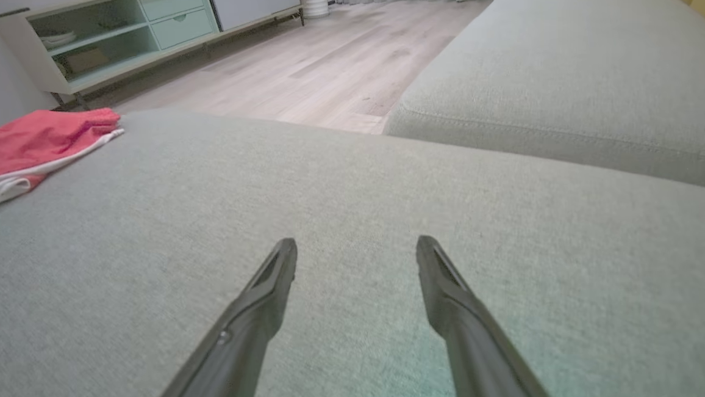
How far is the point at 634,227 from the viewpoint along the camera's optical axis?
0.179 m

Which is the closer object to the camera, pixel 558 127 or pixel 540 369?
pixel 540 369

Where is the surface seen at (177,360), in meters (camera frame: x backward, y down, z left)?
(-0.138, 0.078, 0.085)

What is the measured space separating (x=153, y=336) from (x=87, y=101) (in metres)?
2.308

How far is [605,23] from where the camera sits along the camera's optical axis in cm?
58.5

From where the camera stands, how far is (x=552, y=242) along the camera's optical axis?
0.173 m

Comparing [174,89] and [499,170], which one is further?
[174,89]

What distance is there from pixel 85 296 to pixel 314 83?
153.8 centimetres

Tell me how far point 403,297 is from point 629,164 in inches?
13.84

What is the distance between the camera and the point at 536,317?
13.6 centimetres

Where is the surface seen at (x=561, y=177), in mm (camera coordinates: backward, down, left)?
(-236, -17, -165)

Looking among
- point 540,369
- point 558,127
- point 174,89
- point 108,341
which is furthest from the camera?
point 174,89

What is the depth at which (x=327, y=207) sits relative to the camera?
216 millimetres

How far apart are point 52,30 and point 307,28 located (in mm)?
1741

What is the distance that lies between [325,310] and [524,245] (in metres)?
0.120

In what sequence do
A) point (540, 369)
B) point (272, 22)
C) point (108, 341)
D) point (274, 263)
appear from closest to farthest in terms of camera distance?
point (274, 263), point (540, 369), point (108, 341), point (272, 22)

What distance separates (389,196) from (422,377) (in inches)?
4.98

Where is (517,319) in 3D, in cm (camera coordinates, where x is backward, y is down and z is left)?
(-13.6, 5.6, -7.7)

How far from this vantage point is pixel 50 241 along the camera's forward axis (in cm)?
22.5

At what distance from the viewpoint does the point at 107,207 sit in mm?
250

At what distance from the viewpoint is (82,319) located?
0.164 m

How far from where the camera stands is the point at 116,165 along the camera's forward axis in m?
0.316

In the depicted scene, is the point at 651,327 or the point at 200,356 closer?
the point at 200,356
